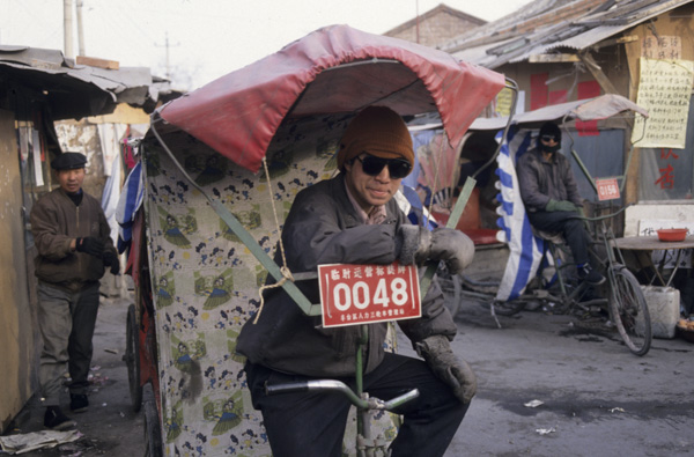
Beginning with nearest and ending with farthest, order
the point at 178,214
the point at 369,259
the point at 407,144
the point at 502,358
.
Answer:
the point at 369,259 → the point at 407,144 → the point at 178,214 → the point at 502,358

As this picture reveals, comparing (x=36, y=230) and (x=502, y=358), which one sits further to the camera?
(x=502, y=358)

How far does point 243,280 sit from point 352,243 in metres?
1.63

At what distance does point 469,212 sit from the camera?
9617 millimetres

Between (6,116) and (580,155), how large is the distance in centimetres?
738

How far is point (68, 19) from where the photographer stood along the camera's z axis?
46.9 feet

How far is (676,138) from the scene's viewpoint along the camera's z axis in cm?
850

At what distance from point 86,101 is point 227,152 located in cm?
481

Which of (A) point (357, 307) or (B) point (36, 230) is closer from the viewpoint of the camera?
(A) point (357, 307)

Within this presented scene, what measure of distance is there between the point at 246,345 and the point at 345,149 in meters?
0.88

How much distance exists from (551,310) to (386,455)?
20.4 feet

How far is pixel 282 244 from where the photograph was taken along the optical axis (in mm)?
2543

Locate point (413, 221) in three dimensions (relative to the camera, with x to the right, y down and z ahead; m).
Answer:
(0.66, -0.07, 6.59)

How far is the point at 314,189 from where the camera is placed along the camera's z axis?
8.75ft

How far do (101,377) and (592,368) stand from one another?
464 centimetres

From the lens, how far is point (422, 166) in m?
9.98

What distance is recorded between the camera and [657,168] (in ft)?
29.0

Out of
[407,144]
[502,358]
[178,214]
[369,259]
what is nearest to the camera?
[369,259]

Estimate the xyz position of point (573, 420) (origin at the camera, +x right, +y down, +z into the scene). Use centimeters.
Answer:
(164, 139, 480)

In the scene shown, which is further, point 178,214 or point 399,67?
point 178,214

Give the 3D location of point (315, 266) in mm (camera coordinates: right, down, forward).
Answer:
(-112, 135, 2338)

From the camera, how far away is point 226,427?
12.0ft

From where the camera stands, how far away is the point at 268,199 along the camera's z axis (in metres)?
3.85
